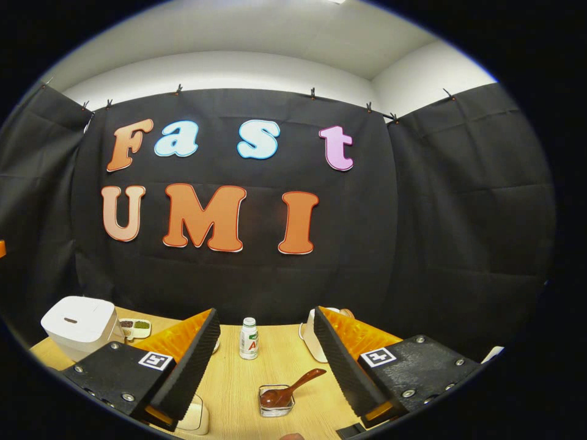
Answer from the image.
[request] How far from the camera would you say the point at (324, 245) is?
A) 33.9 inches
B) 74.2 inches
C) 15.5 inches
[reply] A)
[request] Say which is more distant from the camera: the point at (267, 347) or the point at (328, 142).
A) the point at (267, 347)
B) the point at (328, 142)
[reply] B)
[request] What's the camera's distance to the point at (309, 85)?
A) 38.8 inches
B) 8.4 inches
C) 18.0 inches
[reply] A)
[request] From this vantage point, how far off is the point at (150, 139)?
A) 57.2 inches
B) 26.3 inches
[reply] B)
